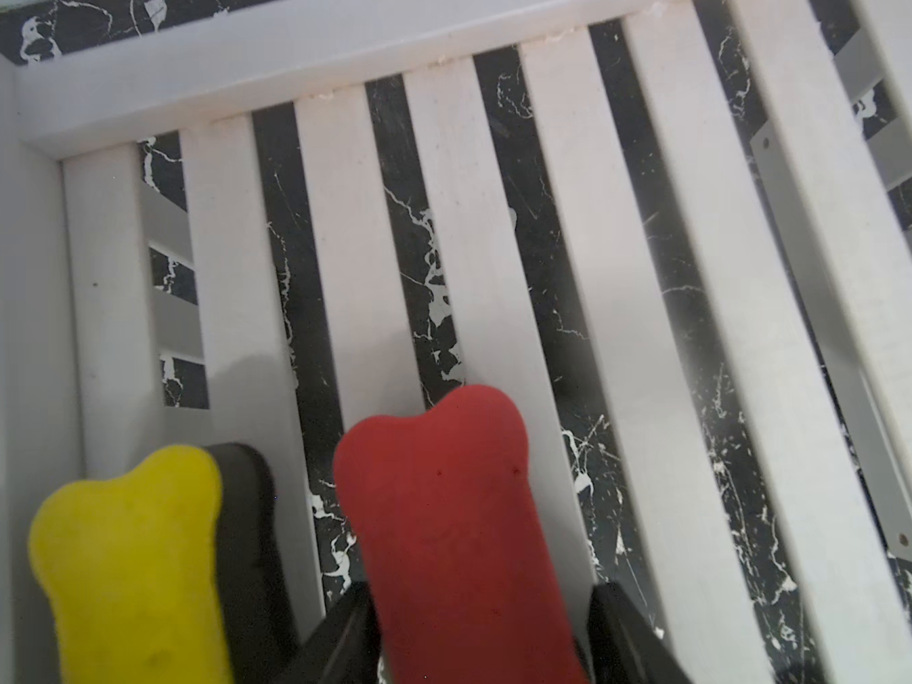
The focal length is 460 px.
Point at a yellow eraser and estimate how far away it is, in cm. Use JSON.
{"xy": [134, 586], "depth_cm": 8.4}
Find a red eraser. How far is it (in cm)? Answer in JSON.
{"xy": [451, 509], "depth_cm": 8.4}
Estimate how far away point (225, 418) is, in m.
0.11
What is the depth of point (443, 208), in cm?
11.4
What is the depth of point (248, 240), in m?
0.11
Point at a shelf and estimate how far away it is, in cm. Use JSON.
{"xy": [648, 305], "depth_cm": 10.8}
